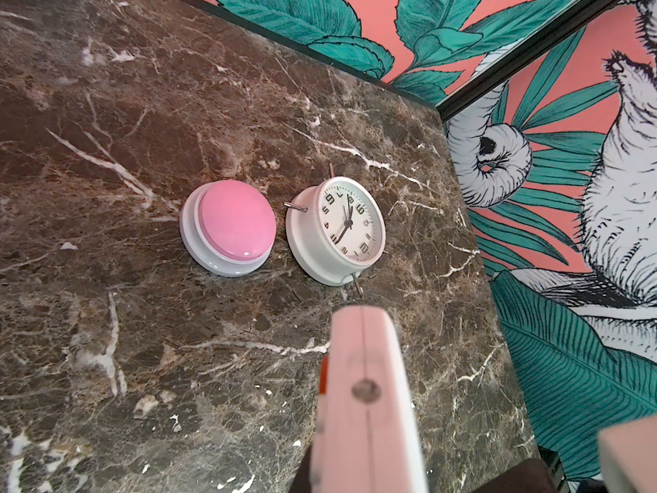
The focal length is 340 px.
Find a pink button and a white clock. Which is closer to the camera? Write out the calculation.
Pink button: at (237, 220), depth ≈ 30.4 cm
White clock: at (338, 232), depth ≈ 37.2 cm
Depths: 30.4 < 37.2
Answer: pink button
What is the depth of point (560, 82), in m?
0.633
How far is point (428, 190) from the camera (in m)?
0.612
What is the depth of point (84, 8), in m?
0.294
